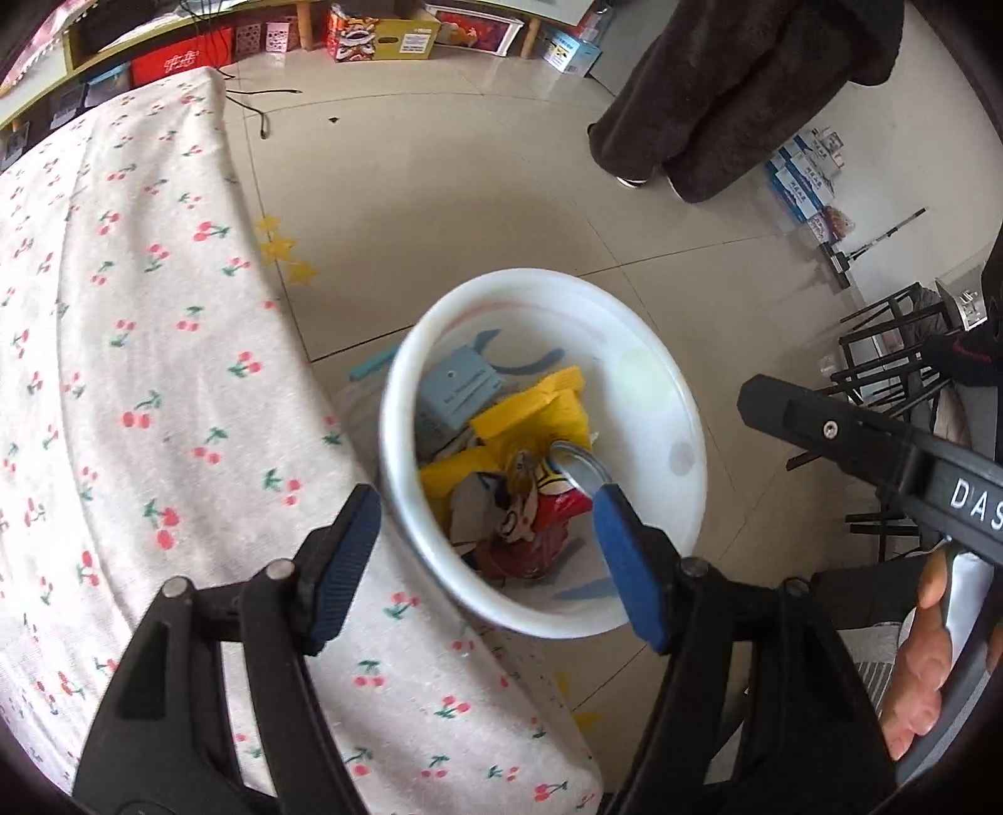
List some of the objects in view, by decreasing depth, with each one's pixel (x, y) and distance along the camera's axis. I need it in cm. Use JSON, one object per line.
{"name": "white plastic bucket", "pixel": [642, 409], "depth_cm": 24.5}
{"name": "red snack wrapper", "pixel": [532, 533], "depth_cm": 22.6}
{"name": "yellow wrapper", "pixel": [530, 420], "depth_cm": 21.6}

